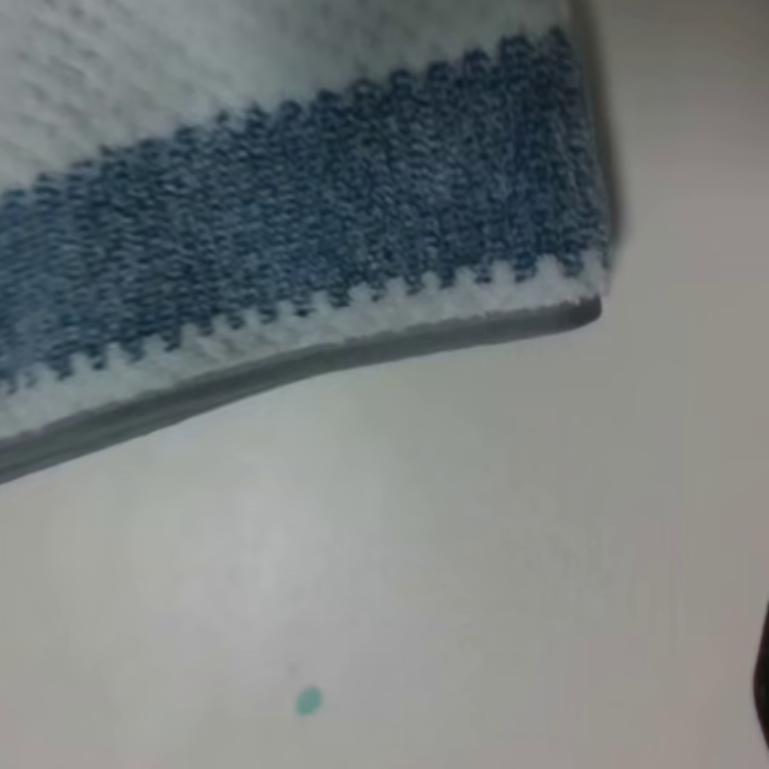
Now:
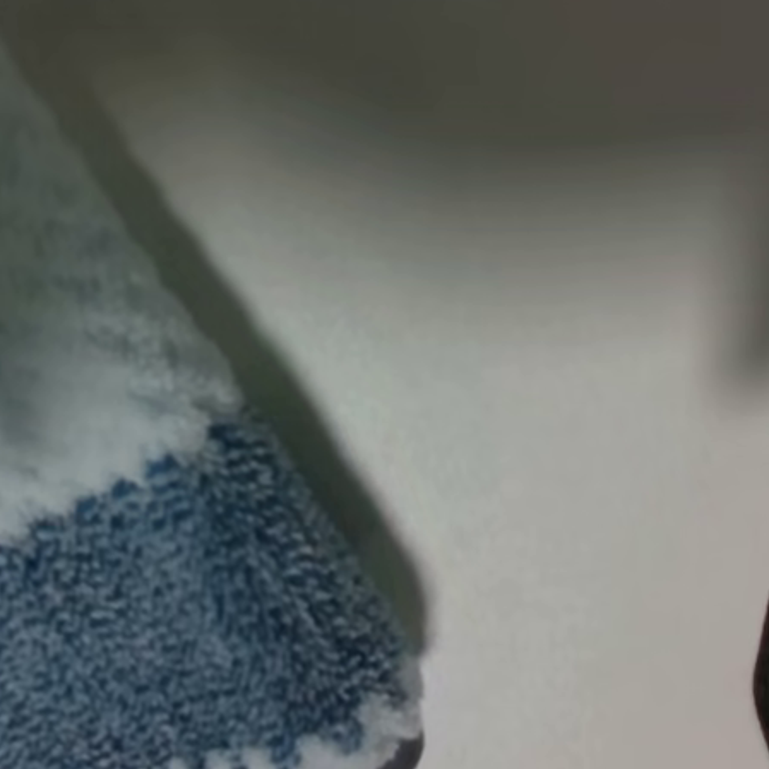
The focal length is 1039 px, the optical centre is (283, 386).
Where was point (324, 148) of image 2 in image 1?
out of view
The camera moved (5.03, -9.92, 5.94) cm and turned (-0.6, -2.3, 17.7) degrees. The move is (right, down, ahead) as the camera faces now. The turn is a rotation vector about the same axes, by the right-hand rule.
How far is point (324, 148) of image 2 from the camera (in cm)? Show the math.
In image 1: out of view, so can't triangulate
Depth by eye ≈ 14.9 cm
